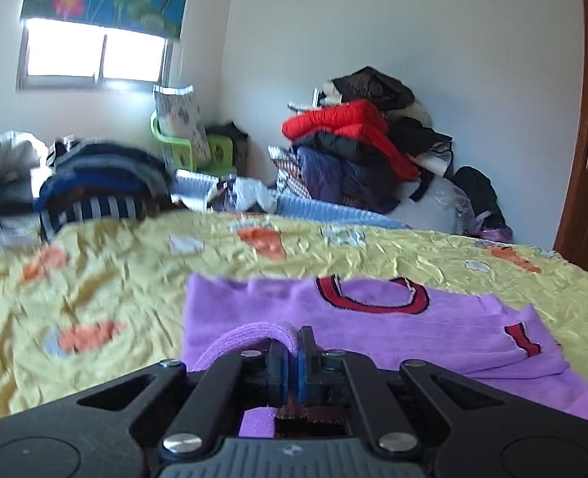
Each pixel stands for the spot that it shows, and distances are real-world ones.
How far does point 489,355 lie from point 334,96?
1824 mm

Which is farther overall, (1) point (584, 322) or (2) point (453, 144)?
(2) point (453, 144)

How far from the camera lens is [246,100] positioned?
2.712m

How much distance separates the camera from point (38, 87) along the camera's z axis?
5.031 ft

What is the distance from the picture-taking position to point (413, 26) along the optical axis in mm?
1981

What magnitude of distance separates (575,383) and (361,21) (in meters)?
2.440

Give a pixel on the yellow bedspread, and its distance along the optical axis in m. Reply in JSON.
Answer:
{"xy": [51, 304], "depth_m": 0.370}

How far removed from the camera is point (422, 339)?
40.1 cm

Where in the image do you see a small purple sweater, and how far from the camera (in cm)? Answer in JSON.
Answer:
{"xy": [393, 328], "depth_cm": 41.5}

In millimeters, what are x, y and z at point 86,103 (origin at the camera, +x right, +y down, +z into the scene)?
(-1242, -818, 1844)

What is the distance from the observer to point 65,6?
145.7 centimetres

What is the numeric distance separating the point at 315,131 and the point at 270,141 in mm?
1014

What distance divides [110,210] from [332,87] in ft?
5.258

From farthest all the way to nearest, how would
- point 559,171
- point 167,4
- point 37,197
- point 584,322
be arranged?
point 167,4, point 559,171, point 37,197, point 584,322

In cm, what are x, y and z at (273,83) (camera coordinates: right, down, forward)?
(-14.8, -116.0, 256.3)

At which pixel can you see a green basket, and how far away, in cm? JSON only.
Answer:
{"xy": [178, 151], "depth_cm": 205.8}

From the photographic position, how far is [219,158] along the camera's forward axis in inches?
95.78

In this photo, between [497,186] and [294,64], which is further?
[294,64]

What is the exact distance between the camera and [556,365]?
347mm

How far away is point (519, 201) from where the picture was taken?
193.4 centimetres
